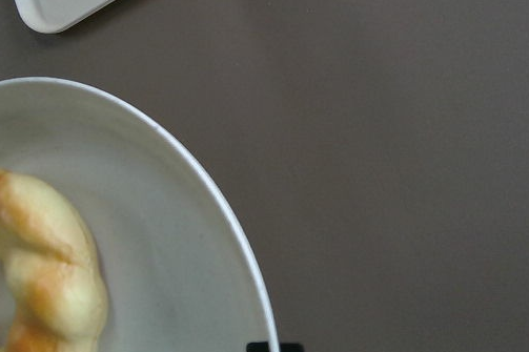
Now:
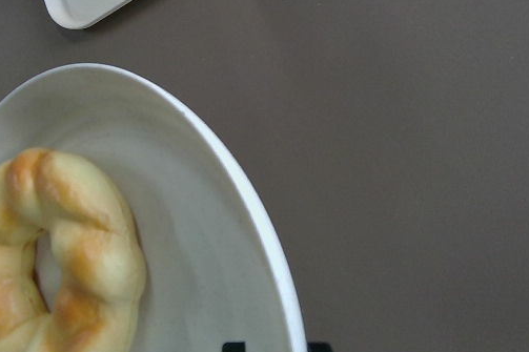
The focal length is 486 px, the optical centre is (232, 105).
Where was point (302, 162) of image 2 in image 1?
[289, 177]
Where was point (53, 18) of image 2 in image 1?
[24, 21]
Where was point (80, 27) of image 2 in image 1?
[54, 31]
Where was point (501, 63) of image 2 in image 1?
[496, 75]
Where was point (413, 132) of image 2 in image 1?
[405, 147]
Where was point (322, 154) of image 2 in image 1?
[310, 169]
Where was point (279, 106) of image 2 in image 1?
[265, 118]
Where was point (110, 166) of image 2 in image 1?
[81, 192]
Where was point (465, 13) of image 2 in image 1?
[459, 22]
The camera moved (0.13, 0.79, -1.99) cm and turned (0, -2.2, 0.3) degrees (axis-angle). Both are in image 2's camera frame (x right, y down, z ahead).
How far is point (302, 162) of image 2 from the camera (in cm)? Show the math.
Match in image 1: (289, 177)
Lens distortion: small
Without the rotation = (289, 177) rotated by (0, 2.2, -0.3) degrees = (308, 177)
Shift in y = 177 - 162 = 15 px
Pixels from centre = 177 - 105 = 72 px
Depth = (focal length * move down - pixels from centre * move ahead) / shift = (486 * 0.79 - 72 * (-1.99)) / 15 = (383.94 - (-143.28)) / 15 = 527.22 / 15 = 35.1 cm
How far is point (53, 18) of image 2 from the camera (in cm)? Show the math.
Match in image 1: (24, 21)
Lens distortion: small
Without the rotation = (24, 21) rotated by (0, 2.2, -0.3) degrees = (45, 23)
Shift in x = 45 - 53 = -8 px, too small to triangulate
Depth ≈ 43.4 cm
